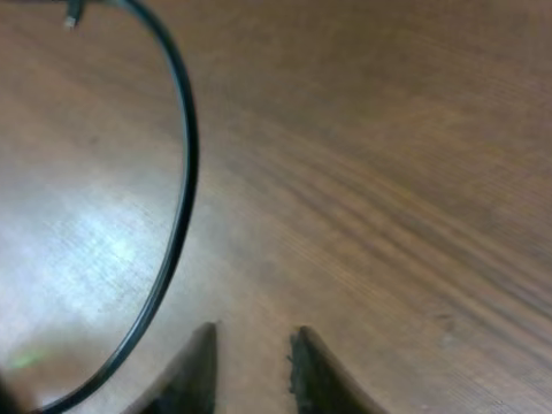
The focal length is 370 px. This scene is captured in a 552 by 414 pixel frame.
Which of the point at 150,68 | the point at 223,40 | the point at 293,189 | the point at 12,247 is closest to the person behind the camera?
the point at 293,189

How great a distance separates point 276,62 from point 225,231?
112mm

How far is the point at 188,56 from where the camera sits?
26.3cm

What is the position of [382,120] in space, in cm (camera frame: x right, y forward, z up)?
(5.8, 20.5, 4.7)

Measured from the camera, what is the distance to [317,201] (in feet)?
0.72

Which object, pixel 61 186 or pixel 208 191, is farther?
pixel 61 186

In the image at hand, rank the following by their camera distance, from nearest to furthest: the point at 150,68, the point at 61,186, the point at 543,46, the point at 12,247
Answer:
1. the point at 543,46
2. the point at 150,68
3. the point at 61,186
4. the point at 12,247

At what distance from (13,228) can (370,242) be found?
341 millimetres

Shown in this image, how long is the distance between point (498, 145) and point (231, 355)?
0.20m

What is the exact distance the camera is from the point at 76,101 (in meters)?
0.31

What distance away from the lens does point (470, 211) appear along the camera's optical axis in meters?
0.19

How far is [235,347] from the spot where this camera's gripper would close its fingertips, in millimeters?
160

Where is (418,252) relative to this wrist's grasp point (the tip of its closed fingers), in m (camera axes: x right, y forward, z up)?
(0.078, 0.102, 0.011)

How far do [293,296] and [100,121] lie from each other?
0.21 m

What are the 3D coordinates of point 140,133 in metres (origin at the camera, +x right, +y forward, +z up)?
(-0.104, 0.281, 0.056)

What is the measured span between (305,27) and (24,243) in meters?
0.32

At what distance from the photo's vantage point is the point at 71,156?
0.32 m

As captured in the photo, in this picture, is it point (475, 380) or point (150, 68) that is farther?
point (150, 68)

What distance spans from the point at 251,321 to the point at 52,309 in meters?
0.20

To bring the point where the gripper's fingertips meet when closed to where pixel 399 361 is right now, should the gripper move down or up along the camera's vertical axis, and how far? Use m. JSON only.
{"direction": "down", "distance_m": 0.047}

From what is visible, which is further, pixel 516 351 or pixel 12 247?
pixel 12 247

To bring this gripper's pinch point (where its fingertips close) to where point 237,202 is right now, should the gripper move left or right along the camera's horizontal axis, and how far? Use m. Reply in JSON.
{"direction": "left", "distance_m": 0.021}

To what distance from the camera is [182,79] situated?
10.43 inches

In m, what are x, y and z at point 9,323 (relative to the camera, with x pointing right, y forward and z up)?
(-0.261, 0.352, -0.114)

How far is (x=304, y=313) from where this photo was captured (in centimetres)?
22.3

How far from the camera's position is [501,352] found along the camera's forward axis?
180 millimetres

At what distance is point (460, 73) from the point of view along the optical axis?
189 mm
